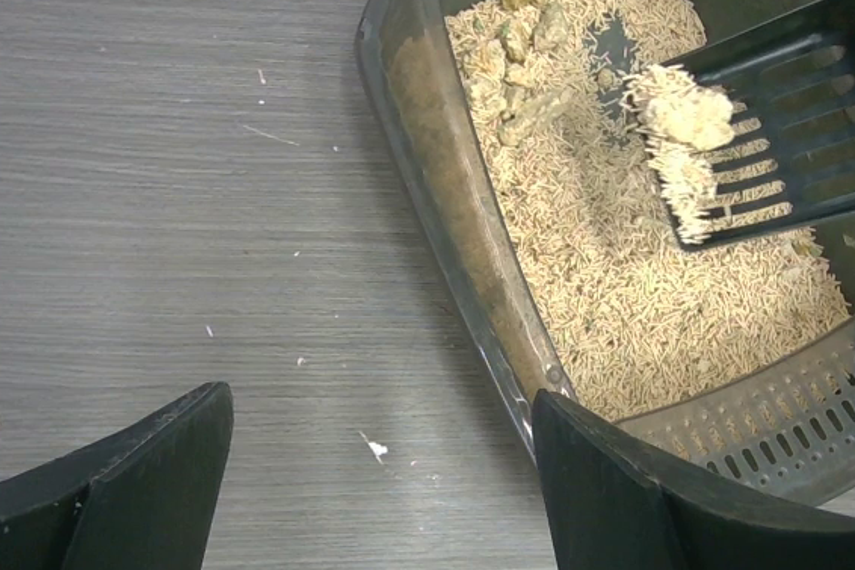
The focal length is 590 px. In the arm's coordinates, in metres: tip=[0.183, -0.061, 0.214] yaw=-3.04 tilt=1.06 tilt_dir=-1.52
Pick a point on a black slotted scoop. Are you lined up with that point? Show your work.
Black slotted scoop: pixel (796, 71)
Spot straight below the gripper: (349, 417)
Offset right in the image: about 0.203 m
Offset up in the image: about 0.160 m
Image right, in the arm's axes = (cos(yaw), sin(yaw)) = (cos(-3.04), sin(-3.04)) = (-0.995, -0.101)
Image up, in the arm's axes = (-sin(yaw), cos(yaw)) = (0.101, -0.995)
Move = offset right * image right + offset up * image up = 0.203 * (-0.995, -0.101) + 0.160 * (0.101, -0.995) = (-0.186, -0.180) m
Target = tip + move = (0.183, -0.061) + (-0.186, -0.180) = (-0.003, -0.241) m
Distance to move = sqrt((-0.186)^2 + (-0.180)^2) = 0.259 m
Lined up (within 0.02 m)? 0.259 >= 0.02, so no
